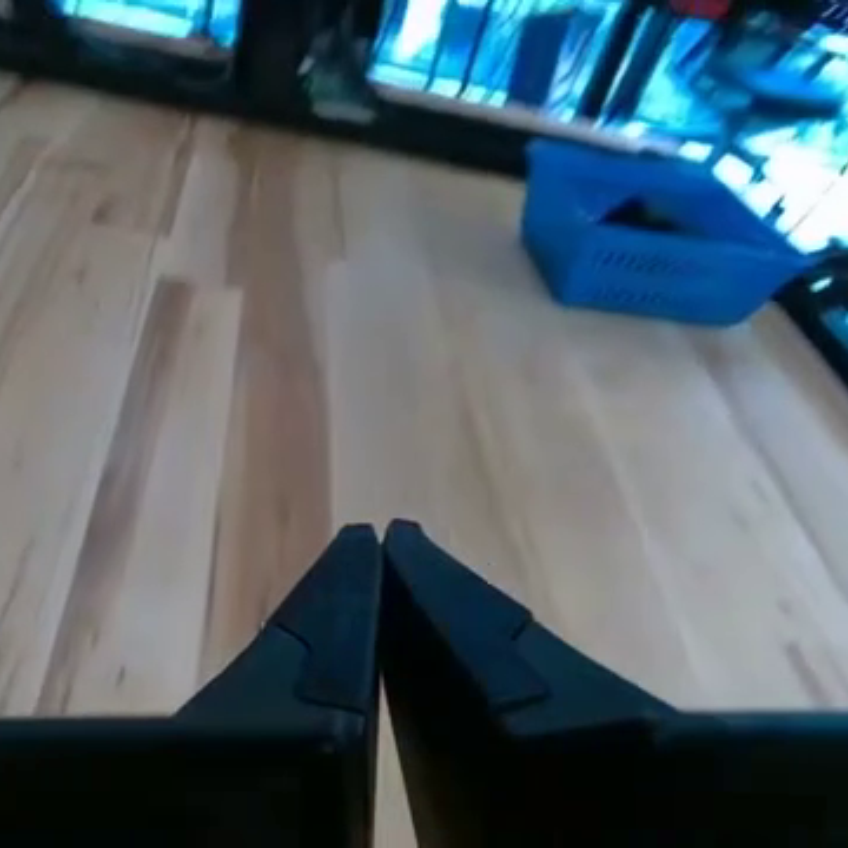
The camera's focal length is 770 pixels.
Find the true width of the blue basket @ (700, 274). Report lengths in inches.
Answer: Best guess: 6.4 inches.
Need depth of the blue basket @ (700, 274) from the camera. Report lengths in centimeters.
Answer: 44.5 centimeters.
